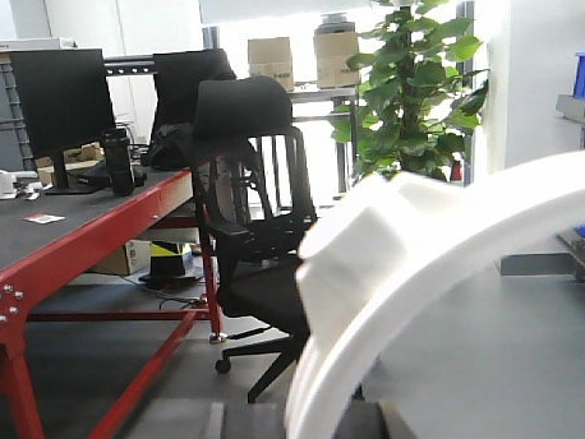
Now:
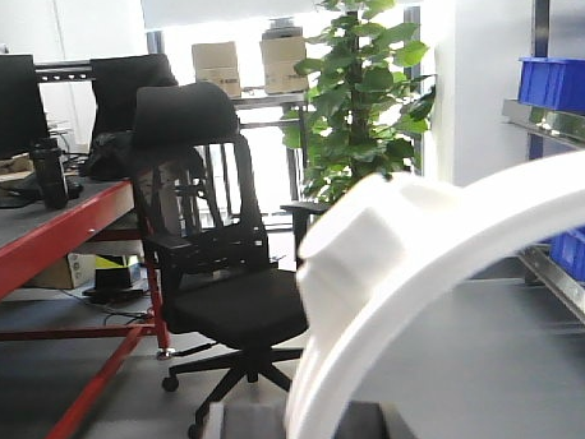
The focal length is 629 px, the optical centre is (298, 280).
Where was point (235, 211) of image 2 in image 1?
[285, 203]
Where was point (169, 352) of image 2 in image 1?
[221, 337]
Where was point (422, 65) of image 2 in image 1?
[474, 60]
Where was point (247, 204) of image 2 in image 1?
[299, 195]
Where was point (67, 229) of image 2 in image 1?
[133, 214]
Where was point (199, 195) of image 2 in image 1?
[251, 187]
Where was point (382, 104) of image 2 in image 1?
[434, 98]
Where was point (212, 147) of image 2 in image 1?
[264, 139]
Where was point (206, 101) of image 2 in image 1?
[263, 94]
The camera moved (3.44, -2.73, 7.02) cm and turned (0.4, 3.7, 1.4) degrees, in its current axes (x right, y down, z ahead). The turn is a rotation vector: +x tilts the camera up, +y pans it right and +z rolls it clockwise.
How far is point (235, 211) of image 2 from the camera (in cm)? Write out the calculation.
Match in image 1: (285, 203)
Lens distortion: small
With the camera's turn undone = (285, 203) rotated by (-0.4, -3.7, -1.4) degrees = (242, 208)
Parallax in x = 242 - 235 = 7 px, too small to triangulate
Estimated depth ≈ 236.0 cm
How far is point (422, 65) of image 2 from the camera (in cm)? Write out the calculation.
Match in image 1: (474, 60)
Lens distortion: small
With the camera's turn undone = (474, 60) rotated by (-0.4, -3.7, -1.4) degrees = (425, 65)
Parallax in x = 425 - 422 = 3 px, too small to triangulate
Estimated depth ≈ 353.5 cm
